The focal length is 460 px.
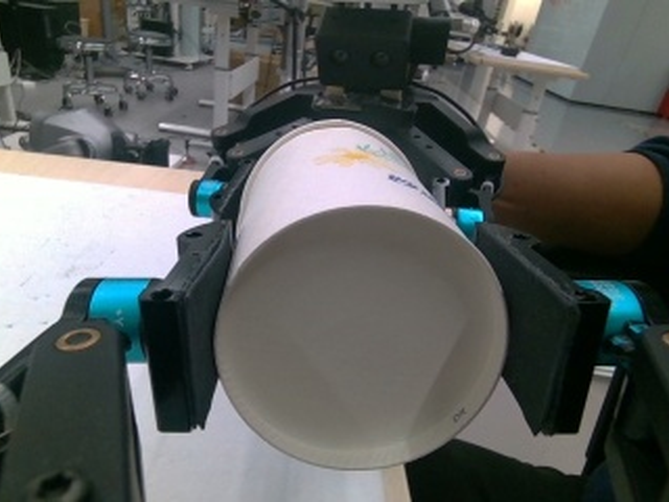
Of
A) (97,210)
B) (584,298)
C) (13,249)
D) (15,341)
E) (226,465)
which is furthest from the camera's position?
(97,210)

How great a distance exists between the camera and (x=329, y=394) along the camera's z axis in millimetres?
84

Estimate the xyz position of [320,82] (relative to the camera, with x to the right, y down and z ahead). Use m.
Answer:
(-0.007, -0.080, 0.215)

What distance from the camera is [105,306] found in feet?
0.251

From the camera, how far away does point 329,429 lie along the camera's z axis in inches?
3.37

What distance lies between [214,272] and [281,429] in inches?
1.27

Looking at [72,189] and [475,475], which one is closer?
[475,475]

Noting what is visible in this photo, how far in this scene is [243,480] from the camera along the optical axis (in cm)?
21.0

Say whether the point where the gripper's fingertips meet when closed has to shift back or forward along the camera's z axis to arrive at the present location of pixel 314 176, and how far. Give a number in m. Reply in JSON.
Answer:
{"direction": "back", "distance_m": 0.018}

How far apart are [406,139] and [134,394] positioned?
19.3cm

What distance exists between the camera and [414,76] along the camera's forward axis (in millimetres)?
222

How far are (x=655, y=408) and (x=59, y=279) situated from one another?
347mm

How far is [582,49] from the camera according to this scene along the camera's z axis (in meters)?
4.968

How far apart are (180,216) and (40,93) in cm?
329.2

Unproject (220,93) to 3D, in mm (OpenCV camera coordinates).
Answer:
(-635, -878, 2489)

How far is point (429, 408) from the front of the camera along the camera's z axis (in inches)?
3.42

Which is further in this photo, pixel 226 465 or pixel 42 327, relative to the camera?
pixel 42 327

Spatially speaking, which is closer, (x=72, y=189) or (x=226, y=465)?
(x=226, y=465)

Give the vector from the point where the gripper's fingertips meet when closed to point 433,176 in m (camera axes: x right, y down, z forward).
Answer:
(0.037, -0.038, 0.075)

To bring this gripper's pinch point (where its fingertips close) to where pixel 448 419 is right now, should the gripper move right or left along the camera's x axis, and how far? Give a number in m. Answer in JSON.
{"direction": "right", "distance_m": 0.018}

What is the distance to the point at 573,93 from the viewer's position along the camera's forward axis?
520.0 cm

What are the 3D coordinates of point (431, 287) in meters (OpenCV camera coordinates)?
(0.017, 0.007, 0.082)

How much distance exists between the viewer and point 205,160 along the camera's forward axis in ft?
7.362

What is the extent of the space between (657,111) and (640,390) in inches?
254.91

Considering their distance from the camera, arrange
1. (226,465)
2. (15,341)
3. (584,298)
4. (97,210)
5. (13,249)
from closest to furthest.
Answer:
(584,298)
(226,465)
(15,341)
(13,249)
(97,210)

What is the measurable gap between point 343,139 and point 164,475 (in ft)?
0.569

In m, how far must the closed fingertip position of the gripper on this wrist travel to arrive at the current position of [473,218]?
0.072
